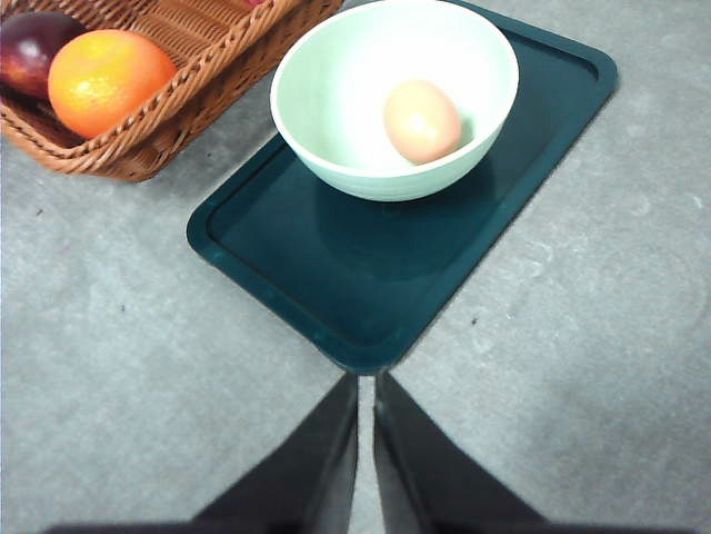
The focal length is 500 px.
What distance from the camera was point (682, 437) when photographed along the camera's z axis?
0.751 ft

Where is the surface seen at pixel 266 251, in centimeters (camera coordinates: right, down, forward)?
(-6.0, -0.8, 30.2)

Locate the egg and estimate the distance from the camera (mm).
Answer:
[421, 120], 282 mm

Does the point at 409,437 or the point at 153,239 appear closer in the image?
the point at 409,437

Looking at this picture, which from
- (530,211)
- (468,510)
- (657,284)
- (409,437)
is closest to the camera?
(468,510)

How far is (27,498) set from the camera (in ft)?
0.835

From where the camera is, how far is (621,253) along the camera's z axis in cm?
27.4

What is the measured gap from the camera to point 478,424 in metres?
0.244

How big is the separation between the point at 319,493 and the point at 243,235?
0.251m

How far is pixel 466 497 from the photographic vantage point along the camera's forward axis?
72 mm

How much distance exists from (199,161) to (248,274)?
0.347 ft

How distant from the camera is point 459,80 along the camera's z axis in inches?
12.10

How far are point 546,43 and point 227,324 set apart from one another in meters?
0.280

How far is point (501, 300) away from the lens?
271mm

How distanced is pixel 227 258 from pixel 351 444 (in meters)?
0.221

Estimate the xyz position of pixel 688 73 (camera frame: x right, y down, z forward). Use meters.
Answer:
(0.209, -0.124, 0.326)

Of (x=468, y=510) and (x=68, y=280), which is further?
(x=68, y=280)

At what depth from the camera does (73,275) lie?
1.039ft
